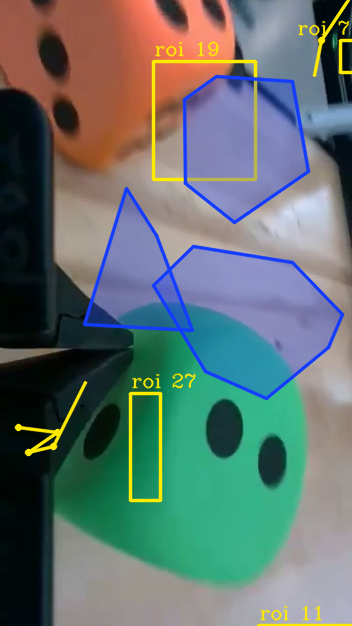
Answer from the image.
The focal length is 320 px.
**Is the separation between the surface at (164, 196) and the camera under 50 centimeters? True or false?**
true

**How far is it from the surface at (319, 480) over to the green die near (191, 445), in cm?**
24.2

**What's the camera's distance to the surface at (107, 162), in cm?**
16.6

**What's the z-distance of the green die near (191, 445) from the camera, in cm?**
8.7

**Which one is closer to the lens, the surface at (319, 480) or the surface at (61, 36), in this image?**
surface at (61, 36)

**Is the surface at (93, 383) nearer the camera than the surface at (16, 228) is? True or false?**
false

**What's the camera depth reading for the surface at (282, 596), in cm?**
21.5

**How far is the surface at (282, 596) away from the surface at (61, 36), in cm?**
33.7

